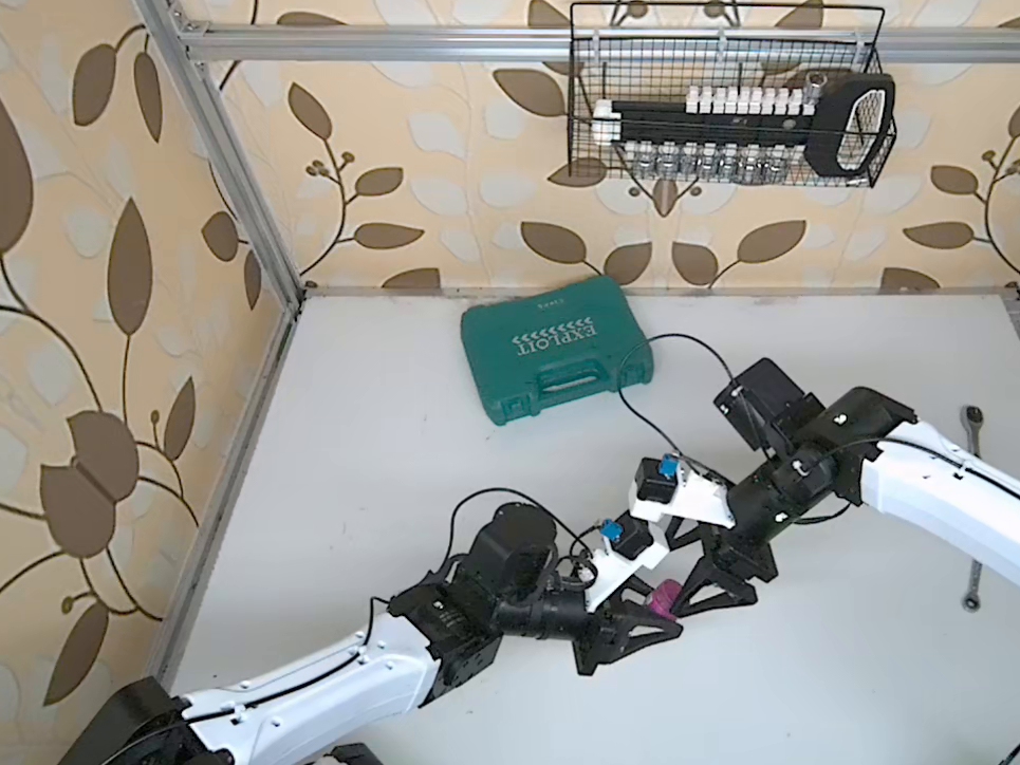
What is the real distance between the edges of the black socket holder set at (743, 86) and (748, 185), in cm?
11.5
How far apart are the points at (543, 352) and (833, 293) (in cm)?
49.1
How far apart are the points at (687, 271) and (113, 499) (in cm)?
82.7
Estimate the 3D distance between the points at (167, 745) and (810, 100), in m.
0.788
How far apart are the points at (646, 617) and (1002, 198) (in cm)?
82.3
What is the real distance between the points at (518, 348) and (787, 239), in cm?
44.7
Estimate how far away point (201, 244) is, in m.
1.042
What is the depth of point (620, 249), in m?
1.208
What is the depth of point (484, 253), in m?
1.219
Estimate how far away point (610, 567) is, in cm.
68.3
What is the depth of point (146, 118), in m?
0.917
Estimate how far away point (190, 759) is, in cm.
45.1
